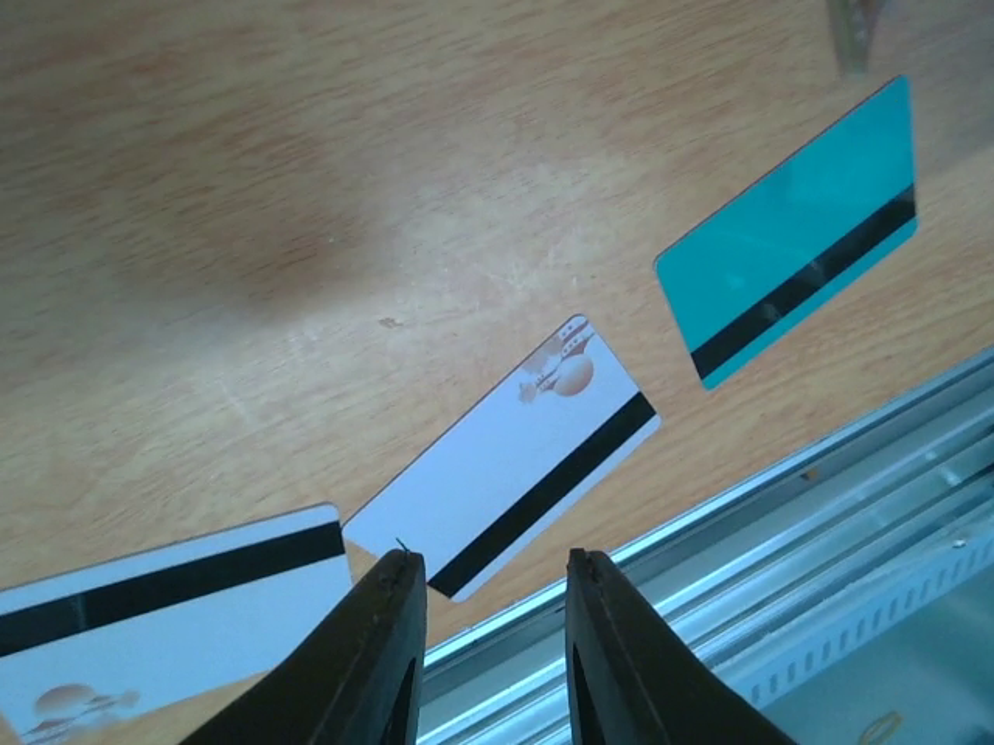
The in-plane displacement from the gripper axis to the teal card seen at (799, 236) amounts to 8.5 centimetres to the right and 3.1 centimetres up.
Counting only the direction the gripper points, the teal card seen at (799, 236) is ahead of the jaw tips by 10.1 centimetres.
